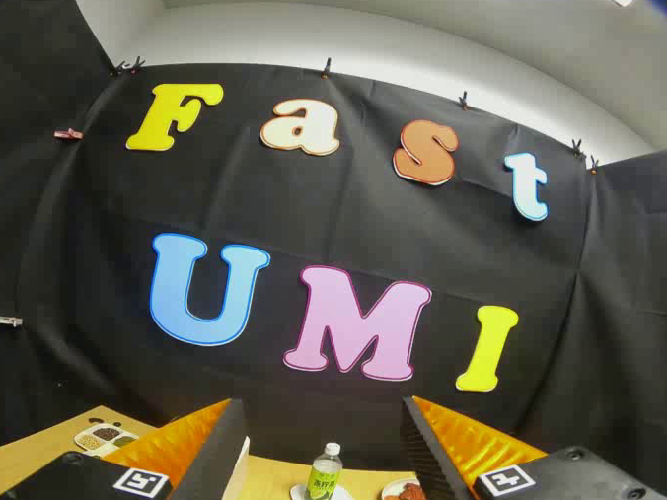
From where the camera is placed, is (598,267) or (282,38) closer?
(598,267)

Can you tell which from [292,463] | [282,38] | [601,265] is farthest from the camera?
[282,38]

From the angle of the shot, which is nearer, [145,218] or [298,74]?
[145,218]

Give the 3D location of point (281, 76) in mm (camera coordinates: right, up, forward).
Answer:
(-164, 652, 903)

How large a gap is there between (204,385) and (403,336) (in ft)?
1.824

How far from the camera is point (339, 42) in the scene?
103.4cm

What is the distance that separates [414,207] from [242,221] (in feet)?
1.515

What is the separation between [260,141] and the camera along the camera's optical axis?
859 mm

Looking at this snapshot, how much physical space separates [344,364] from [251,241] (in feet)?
1.436

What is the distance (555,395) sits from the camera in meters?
0.774

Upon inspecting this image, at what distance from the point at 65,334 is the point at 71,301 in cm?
13.4

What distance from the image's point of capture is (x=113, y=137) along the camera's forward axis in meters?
0.843

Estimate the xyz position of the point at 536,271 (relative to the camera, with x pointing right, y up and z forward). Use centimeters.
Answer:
(62.1, -6.4, 85.2)

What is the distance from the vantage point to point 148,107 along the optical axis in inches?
34.04

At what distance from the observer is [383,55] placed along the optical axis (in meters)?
1.033

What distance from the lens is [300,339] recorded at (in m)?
0.784

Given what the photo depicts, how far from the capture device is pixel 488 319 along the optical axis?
0.821 meters

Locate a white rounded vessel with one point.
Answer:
(228, 488)
